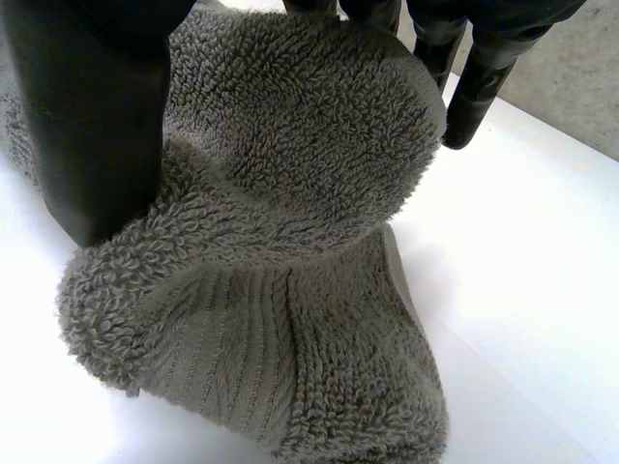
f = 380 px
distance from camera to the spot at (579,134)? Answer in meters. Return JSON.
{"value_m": 0.579}
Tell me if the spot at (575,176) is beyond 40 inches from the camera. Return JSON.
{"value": false}
